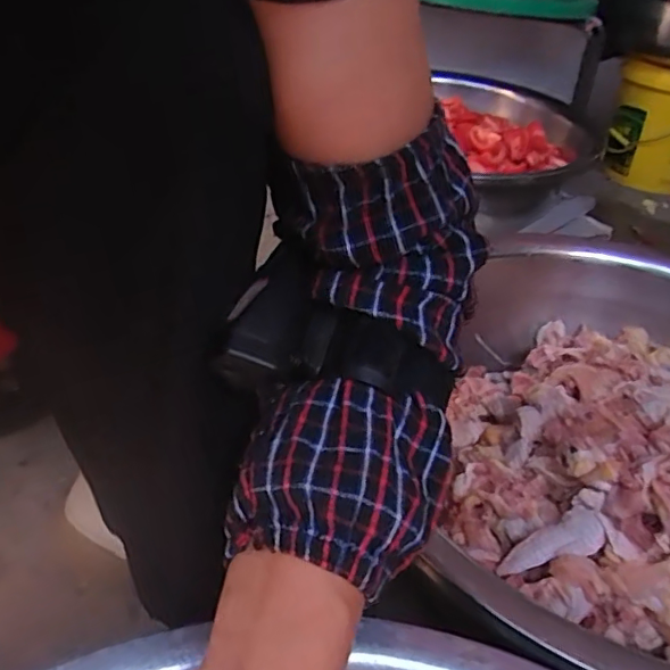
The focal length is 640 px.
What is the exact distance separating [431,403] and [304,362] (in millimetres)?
61

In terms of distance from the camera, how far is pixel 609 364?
0.696 m

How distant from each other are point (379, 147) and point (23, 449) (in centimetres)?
55.2

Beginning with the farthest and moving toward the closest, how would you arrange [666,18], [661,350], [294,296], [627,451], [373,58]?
[666,18] → [661,350] → [627,451] → [294,296] → [373,58]

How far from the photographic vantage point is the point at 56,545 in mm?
574

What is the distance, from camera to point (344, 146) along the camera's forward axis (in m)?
0.254

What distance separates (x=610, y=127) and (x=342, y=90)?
5.023ft

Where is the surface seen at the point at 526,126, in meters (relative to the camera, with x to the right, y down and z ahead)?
(0.352, -0.383, 1.148)

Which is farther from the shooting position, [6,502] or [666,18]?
[666,18]

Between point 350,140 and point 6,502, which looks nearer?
point 350,140

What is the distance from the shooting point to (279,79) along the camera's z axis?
0.793 feet

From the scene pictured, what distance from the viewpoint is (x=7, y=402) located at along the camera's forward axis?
68.0 cm

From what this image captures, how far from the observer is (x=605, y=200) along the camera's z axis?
145.4 centimetres

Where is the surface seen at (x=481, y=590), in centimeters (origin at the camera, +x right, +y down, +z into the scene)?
(8.6, 14.9, 36.9)

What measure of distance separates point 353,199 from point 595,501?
36.5 centimetres

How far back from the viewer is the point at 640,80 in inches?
57.90

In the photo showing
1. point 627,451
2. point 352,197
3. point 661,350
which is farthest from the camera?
point 661,350

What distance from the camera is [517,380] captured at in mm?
739

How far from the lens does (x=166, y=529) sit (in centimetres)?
38.2

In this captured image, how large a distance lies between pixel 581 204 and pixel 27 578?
44.20 inches

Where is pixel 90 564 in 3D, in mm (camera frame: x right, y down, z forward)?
(-209, 197, 560)

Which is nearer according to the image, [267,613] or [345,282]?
[267,613]

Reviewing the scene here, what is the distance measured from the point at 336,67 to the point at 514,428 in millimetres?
476
